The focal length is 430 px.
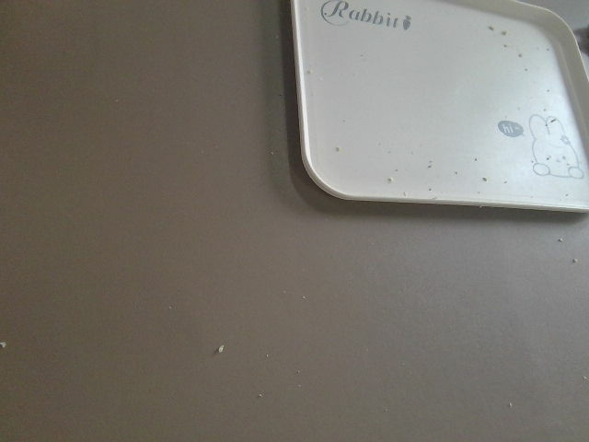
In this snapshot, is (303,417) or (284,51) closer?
(303,417)

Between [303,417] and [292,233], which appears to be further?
[292,233]

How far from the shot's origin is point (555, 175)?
38.2 centimetres

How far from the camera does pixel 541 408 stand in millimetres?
306

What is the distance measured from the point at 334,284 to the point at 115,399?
0.476 feet

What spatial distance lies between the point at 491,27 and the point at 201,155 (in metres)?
0.32

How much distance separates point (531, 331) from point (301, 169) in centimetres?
21.2

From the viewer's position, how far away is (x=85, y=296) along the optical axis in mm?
238

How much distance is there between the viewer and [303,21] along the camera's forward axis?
34.6 cm

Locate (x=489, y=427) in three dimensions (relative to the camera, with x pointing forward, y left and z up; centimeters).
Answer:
(28.9, -13.1, -13.8)

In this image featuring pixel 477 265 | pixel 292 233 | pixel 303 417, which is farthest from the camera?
pixel 477 265

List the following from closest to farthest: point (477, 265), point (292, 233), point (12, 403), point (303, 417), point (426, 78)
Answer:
point (12, 403)
point (303, 417)
point (292, 233)
point (477, 265)
point (426, 78)

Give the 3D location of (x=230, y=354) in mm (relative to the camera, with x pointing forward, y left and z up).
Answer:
(253, 38, -77)

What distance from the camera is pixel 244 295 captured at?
0.872 feet

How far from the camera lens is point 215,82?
30.6cm

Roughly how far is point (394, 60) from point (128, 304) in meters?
0.28

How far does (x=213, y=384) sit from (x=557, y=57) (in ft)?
1.48

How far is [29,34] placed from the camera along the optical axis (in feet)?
0.90

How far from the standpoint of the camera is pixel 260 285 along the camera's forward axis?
0.27 metres

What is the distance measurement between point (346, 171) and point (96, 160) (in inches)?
6.61

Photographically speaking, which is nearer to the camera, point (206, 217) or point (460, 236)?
point (206, 217)

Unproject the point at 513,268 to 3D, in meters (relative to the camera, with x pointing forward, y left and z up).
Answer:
(0.336, -0.171, -0.035)

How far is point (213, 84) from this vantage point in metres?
0.30
